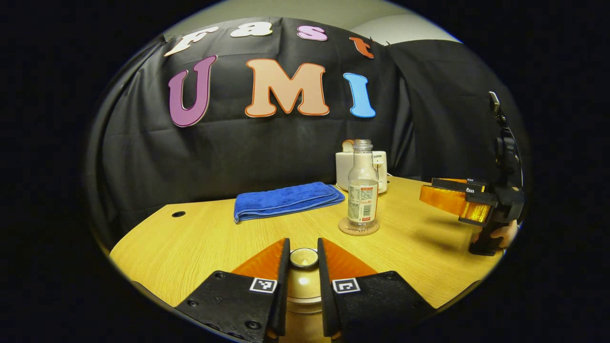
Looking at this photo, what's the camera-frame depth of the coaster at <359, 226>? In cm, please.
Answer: 26.0 centimeters
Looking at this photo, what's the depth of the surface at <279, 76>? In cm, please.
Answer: 48.6 centimeters
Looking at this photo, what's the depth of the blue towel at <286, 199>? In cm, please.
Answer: 44.9 centimeters
